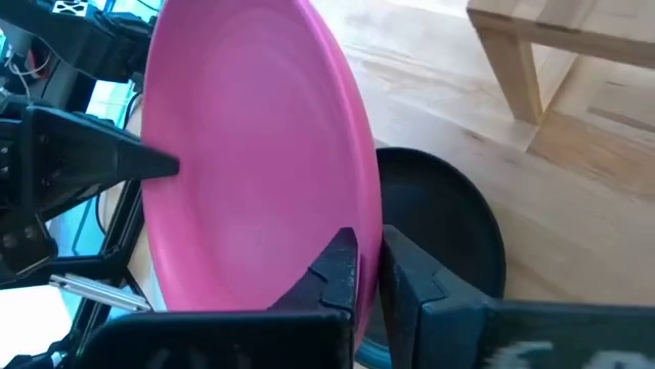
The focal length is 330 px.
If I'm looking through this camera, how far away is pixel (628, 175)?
229 mm
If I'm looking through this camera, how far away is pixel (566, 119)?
253 mm
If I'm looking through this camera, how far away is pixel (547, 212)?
253 mm
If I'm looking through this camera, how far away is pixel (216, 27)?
175 mm
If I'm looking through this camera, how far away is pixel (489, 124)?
283 mm
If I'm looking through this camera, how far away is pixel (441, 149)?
304 mm
